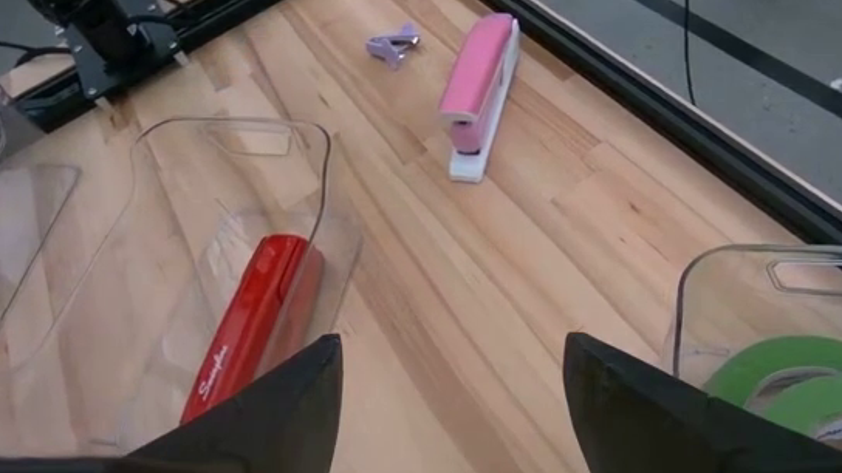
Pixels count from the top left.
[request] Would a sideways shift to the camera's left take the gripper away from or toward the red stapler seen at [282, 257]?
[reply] Toward.
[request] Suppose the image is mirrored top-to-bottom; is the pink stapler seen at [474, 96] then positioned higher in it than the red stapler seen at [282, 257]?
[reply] No.
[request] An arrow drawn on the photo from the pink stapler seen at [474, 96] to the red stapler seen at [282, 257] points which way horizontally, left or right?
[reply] Left.
